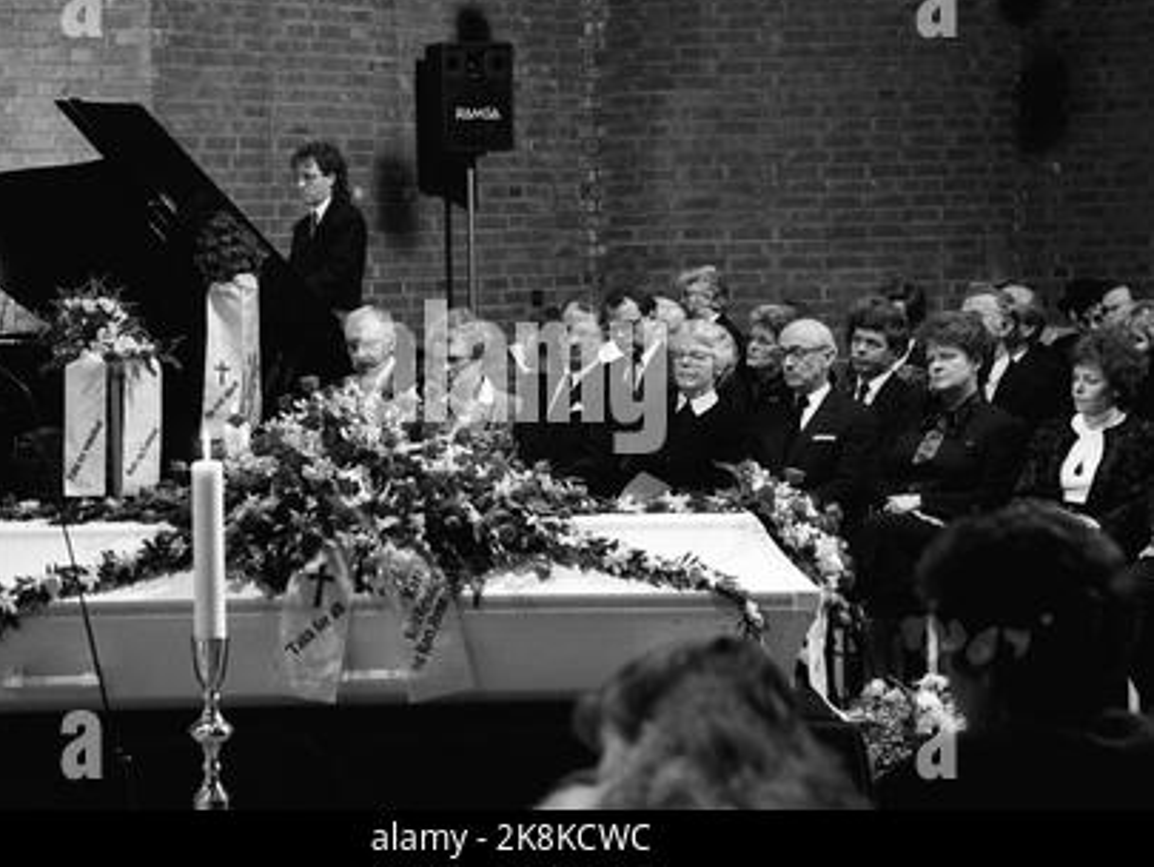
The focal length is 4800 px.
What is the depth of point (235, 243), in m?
16.529
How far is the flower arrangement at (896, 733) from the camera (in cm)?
1212.4
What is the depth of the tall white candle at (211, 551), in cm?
577.1
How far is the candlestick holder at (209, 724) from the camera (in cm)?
589.0
